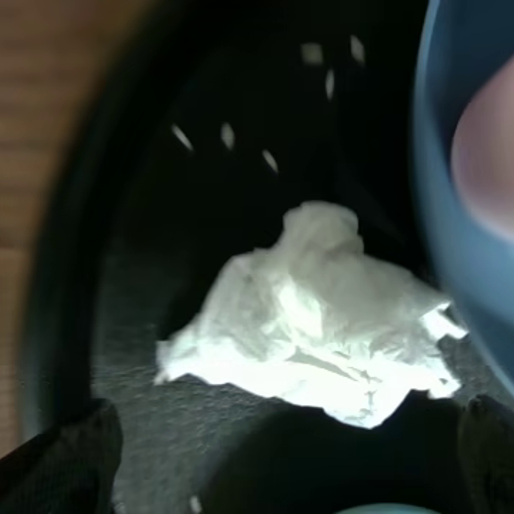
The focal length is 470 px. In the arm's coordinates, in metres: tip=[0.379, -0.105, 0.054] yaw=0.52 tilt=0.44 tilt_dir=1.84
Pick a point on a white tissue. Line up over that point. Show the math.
White tissue: at (319, 327)
Where the gripper would land: (271, 368)
Gap right in the picture ~ 0.013 m
Gap up in the picture ~ 0.012 m
Picture right, in the arm's axes = (cos(yaw), sin(yaw)) = (cos(0.52), sin(0.52)) = (0.868, 0.497)
Picture up, in the arm's axes = (-sin(yaw), cos(yaw)) = (-0.497, 0.868)
Move = gap right * picture right + gap up * picture up = 0.013 * (0.868, 0.497) + 0.012 * (-0.497, 0.868) = (0.005, 0.017) m
New position = tip + move = (0.379, -0.105) + (0.005, 0.017) = (0.384, -0.088) m
Distance to move = sqrt(0.005**2 + 0.017**2) = 0.018 m
Already lined up (within 0.02 m)? 0.018 < 0.02, so yes
